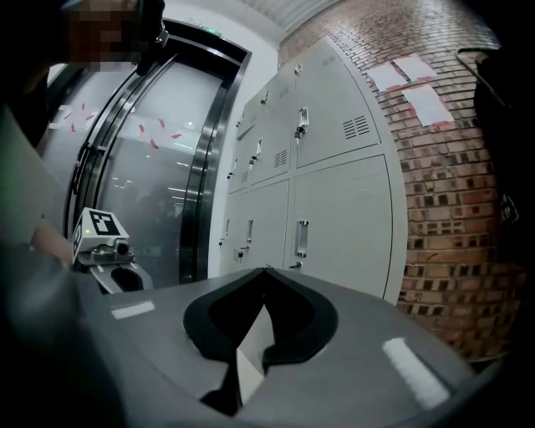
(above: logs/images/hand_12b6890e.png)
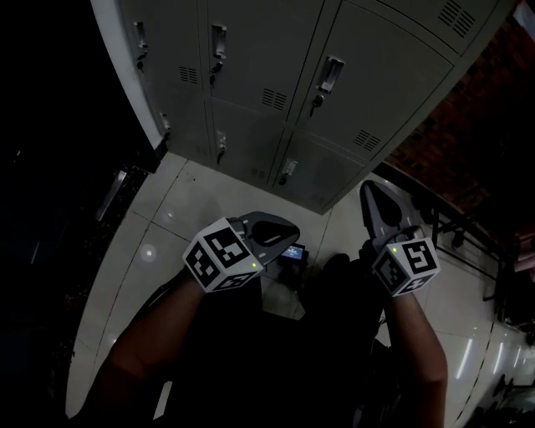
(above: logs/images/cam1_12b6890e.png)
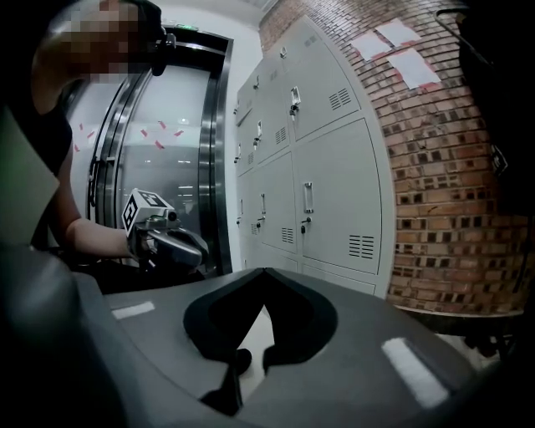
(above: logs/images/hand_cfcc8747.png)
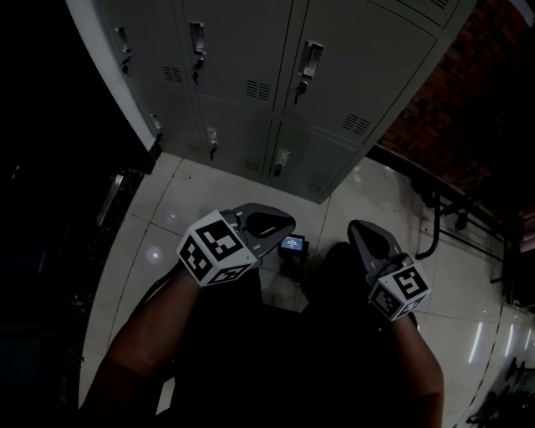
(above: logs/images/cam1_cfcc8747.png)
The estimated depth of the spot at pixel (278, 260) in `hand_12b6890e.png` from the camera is 41.2 centimetres.
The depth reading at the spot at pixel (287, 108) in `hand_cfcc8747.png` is 46.9 centimetres.
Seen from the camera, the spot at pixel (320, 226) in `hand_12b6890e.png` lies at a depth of 31.6 centimetres.
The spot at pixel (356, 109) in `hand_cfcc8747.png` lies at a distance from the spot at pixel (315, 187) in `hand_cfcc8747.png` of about 27.1 centimetres.
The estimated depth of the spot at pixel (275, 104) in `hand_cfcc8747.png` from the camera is 52.9 centimetres.
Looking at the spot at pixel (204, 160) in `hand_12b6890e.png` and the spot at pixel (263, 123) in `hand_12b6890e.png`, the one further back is the spot at pixel (204, 160) in `hand_12b6890e.png`.
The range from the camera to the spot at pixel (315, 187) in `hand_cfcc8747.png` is 40.0 centimetres.
